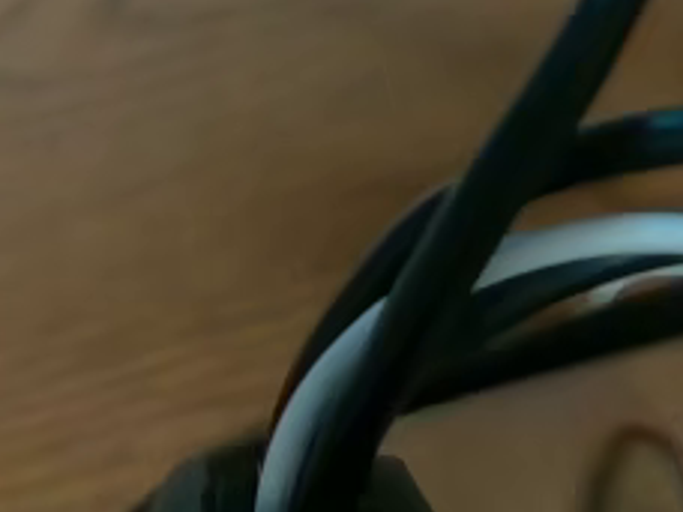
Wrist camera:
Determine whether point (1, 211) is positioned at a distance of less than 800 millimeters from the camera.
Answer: yes
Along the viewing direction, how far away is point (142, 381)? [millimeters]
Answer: 405 millimeters
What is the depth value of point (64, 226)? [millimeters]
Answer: 439 millimeters
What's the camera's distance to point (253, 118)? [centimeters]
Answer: 44.0 centimeters
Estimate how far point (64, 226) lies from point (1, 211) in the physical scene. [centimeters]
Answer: 3.5 centimeters
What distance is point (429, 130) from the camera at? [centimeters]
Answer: 42.1 centimeters
